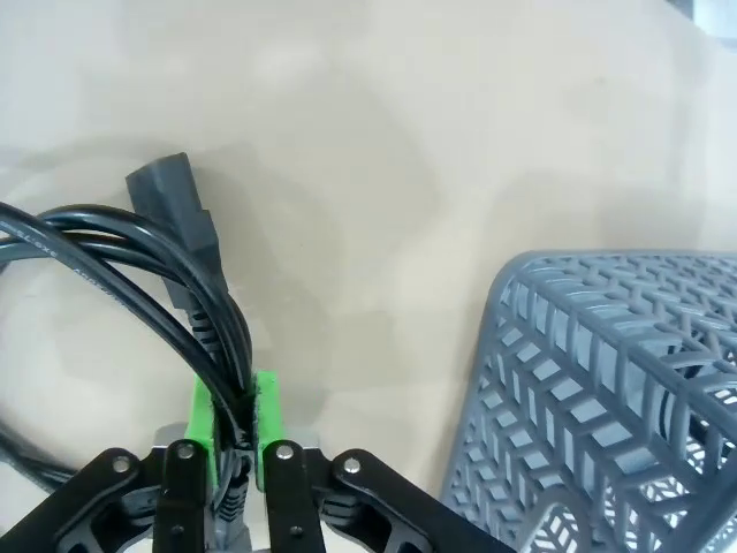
How far back from the lens is the basket at (599, 370)?
1. 0.20 meters
2. 0.11 meters
=> 2
Compute the depth of pixel (389, 387) in camera coordinates.
1. 0.36 meters
2. 1.70 meters
3. 0.17 meters
4. 0.78 meters
=> 3
Is pixel (113, 516) further away from the camera than pixel (204, 394)?
1. No
2. Yes
=> 1
In terms of distance to the camera, which is greater: pixel (518, 255) or pixel (77, 127)?
1. pixel (77, 127)
2. pixel (518, 255)
=> 2
Of pixel (73, 466) and pixel (198, 498), which lies nearer to the camera?
1. pixel (198, 498)
2. pixel (73, 466)
=> 1
Give the 3D distance separating pixel (389, 387) and the basket at (599, 370).
1. 0.04 meters
2. 0.08 meters
=> 2
